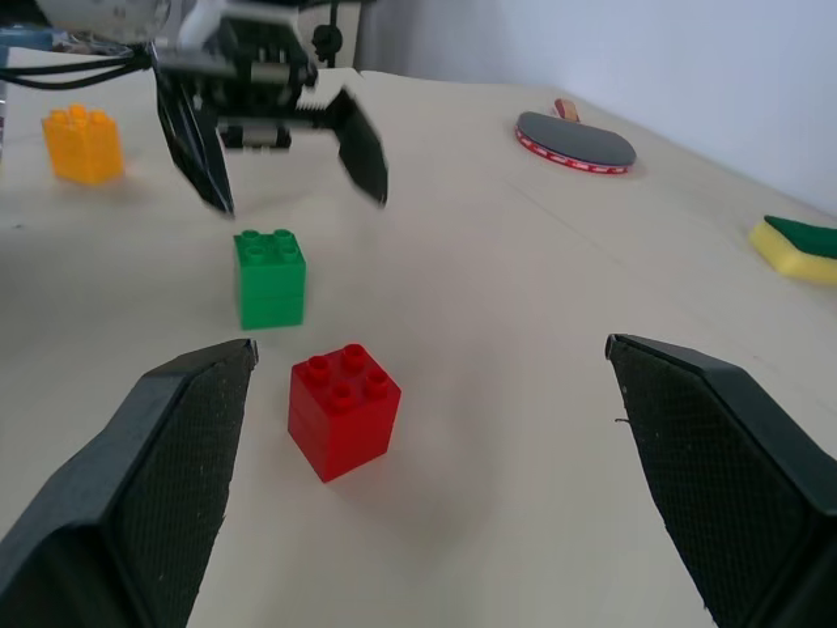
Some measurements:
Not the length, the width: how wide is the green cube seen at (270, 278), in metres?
Something like 0.032 metres.

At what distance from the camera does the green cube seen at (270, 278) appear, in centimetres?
It's about 24.5 centimetres away.

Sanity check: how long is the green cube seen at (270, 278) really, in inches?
It's about 1.9 inches long.

